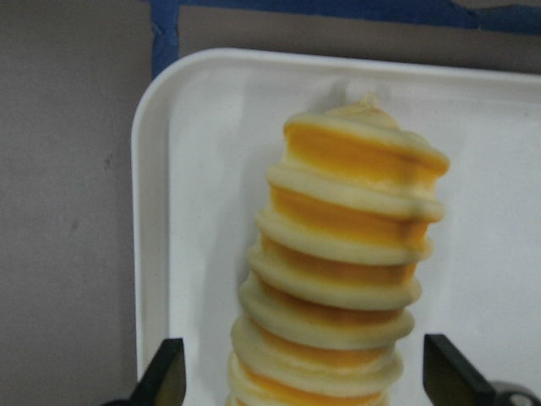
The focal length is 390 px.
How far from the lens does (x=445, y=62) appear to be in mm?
149

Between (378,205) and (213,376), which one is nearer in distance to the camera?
(378,205)

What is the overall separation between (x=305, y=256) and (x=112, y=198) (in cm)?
8.6

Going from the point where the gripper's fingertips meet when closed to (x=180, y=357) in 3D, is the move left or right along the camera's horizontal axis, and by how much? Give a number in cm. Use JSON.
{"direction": "left", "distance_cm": 4.5}

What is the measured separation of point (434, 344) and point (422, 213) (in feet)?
0.159

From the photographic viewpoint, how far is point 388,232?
12.2 centimetres

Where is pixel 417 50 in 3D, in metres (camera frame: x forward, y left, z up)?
(0.148, -0.054, 0.057)

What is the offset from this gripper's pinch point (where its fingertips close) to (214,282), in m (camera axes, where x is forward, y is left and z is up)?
(0.010, 0.037, 0.025)

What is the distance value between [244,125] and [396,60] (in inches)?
2.47

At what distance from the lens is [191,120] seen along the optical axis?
15.0cm

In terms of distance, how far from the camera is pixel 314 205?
0.122 metres

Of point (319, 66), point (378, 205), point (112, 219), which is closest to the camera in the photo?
point (378, 205)

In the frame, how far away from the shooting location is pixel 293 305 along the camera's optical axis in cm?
13.2

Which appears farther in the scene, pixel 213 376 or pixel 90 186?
pixel 213 376

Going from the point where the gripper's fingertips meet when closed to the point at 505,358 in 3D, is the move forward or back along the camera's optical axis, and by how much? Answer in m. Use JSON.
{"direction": "forward", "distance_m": 0.027}

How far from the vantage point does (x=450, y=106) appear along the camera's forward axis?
152 millimetres

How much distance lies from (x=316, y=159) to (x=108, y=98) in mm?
85

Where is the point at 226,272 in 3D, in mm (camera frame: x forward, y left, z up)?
(169, 21, -31)

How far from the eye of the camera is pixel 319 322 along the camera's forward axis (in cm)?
13.0

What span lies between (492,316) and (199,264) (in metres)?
0.136

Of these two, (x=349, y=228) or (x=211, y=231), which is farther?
(x=211, y=231)

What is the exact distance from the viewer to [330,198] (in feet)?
0.389

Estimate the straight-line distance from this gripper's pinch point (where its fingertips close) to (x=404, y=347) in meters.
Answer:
0.055

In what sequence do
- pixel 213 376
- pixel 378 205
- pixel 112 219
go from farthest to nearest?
1. pixel 213 376
2. pixel 112 219
3. pixel 378 205

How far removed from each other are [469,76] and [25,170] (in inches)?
6.79

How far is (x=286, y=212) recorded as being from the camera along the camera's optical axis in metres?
0.128

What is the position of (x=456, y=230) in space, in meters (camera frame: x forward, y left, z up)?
(0.167, -0.078, -0.013)
